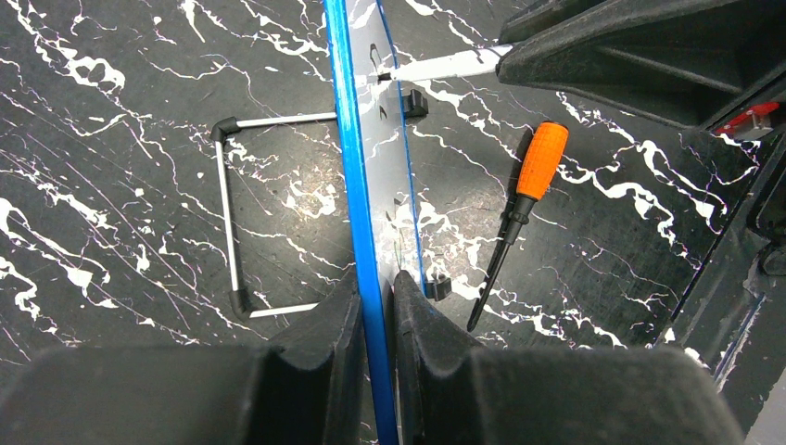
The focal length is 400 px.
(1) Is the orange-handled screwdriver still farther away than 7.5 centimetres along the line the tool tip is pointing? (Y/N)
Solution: Y
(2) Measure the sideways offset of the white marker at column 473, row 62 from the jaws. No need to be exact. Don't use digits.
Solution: Four centimetres to the right
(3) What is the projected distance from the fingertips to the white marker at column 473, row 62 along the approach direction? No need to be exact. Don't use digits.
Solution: Seven centimetres
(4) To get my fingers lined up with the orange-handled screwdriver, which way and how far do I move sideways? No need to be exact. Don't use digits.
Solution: Thirteen centimetres to the right
